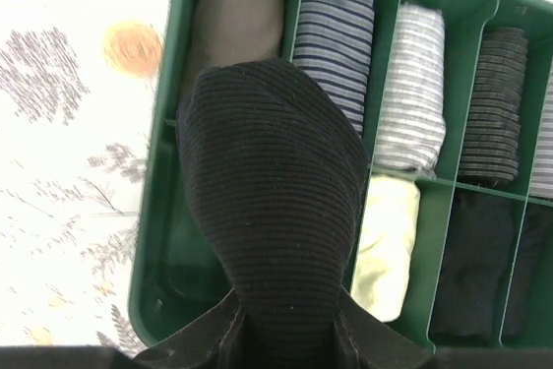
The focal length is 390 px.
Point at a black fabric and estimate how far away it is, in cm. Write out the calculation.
Pixel: (475, 262)
Edge pixels: (461, 336), (487, 193)
Apparent size = sqrt((487 - 461)^2 + (336 - 193)^2) = 145 px
Actual size: about 9.7 cm
Depth = focal length * actual size / apparent size = 390 * 9.7 / 145 = 26.1 cm
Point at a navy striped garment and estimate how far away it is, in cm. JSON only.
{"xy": [336, 26], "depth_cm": 22.6}
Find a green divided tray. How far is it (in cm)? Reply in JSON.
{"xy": [178, 279], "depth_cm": 26.2}
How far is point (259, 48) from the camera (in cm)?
21.8
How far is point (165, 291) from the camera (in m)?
0.24
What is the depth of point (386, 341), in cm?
8.2
